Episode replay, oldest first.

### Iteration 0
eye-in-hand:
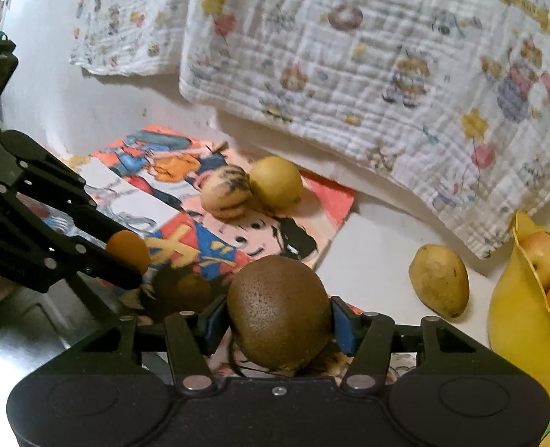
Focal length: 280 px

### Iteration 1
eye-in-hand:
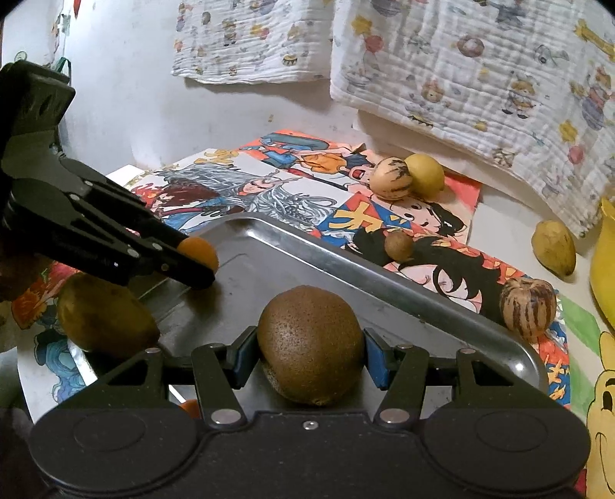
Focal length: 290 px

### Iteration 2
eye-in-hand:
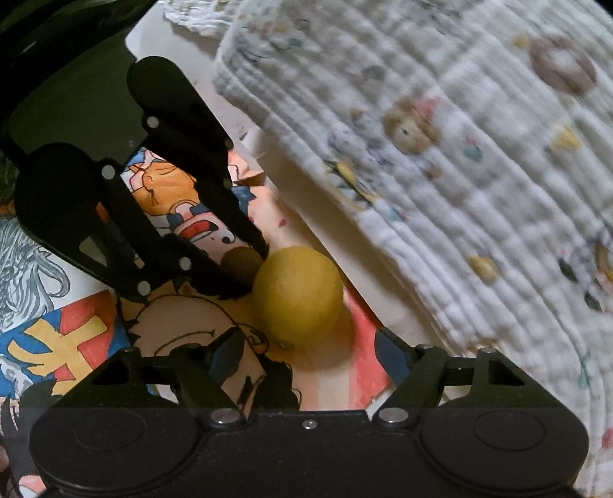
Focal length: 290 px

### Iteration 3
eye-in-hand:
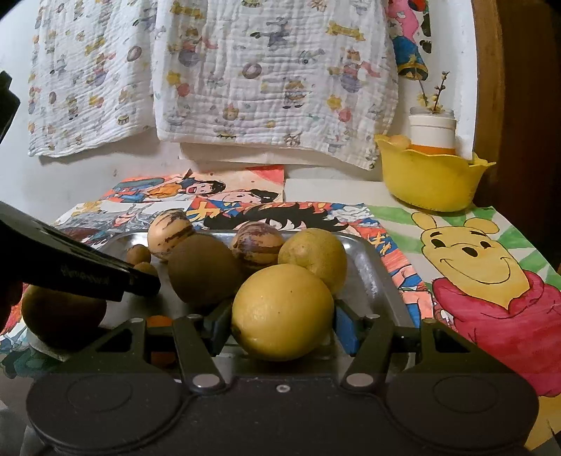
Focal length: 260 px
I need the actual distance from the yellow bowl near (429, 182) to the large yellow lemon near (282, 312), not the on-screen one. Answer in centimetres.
32.7
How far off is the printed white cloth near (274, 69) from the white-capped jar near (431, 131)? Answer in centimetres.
29.4
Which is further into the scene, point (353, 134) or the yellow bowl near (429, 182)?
point (353, 134)
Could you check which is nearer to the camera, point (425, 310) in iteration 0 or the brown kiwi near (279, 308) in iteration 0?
brown kiwi near (279, 308) in iteration 0
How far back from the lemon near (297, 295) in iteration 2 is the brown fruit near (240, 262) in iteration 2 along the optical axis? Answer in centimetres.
3.0
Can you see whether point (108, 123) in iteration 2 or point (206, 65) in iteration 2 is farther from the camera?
point (206, 65) in iteration 2
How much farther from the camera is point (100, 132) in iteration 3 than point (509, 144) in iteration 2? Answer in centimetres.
36.7
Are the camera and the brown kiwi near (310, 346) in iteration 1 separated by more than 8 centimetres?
Yes.
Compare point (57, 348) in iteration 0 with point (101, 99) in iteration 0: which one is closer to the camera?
point (57, 348) in iteration 0
